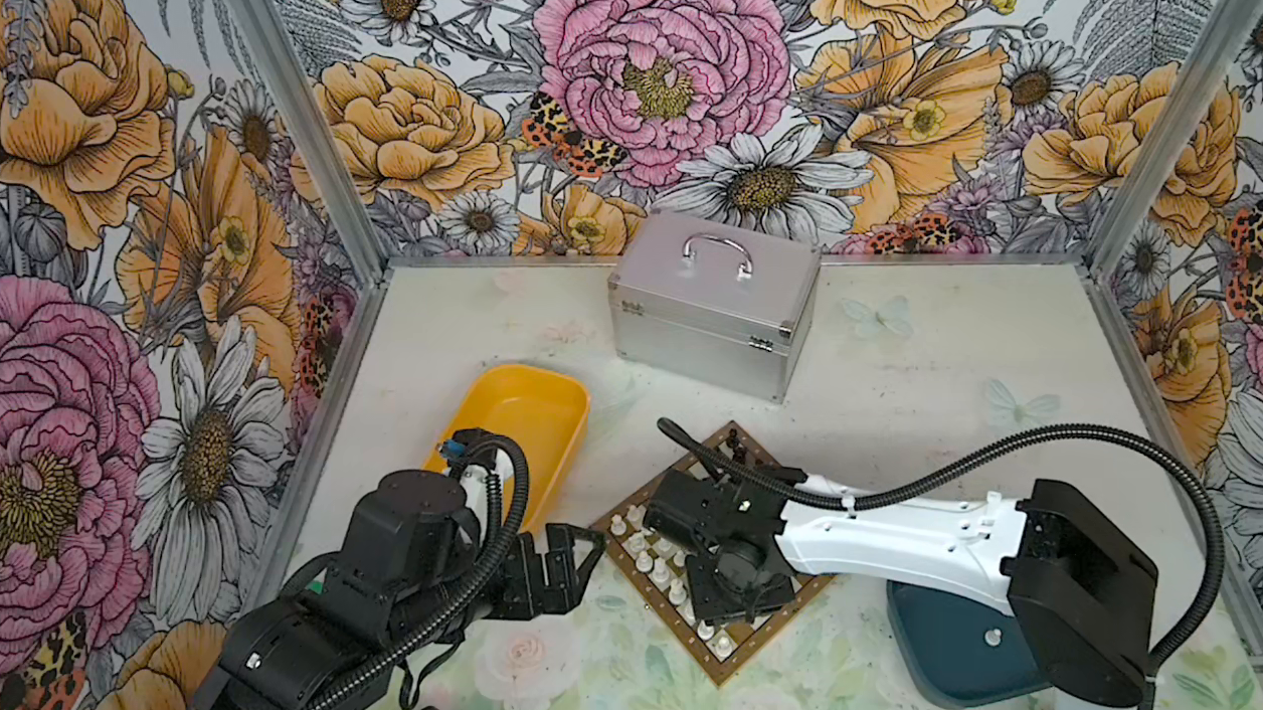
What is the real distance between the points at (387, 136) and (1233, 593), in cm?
126.3
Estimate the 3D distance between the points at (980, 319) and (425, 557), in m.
0.935
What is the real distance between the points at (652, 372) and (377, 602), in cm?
64.8
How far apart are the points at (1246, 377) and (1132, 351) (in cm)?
24.2
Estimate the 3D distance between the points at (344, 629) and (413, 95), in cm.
80.6
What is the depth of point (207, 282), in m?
0.870
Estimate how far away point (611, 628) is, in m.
0.866
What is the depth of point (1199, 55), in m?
1.004
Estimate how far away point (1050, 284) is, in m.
1.248
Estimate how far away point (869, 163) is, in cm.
115.0
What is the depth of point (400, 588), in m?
0.483
